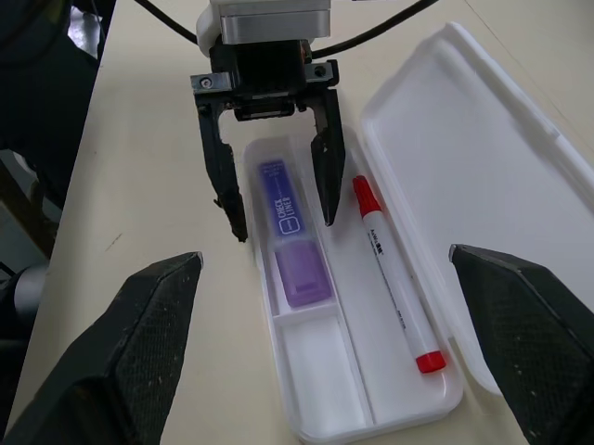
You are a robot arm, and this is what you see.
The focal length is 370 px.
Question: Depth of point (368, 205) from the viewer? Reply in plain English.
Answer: The estimated depth of point (368, 205) from the camera is 23.6 cm.

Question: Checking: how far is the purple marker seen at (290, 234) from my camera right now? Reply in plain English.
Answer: In this image, the depth of the purple marker seen at (290, 234) is roughly 22.4 cm.

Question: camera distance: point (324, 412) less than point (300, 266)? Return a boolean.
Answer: True

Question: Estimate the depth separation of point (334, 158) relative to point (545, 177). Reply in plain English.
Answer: Along the optical axis, point (334, 158) is offset behind point (545, 177) by 4.7 cm.

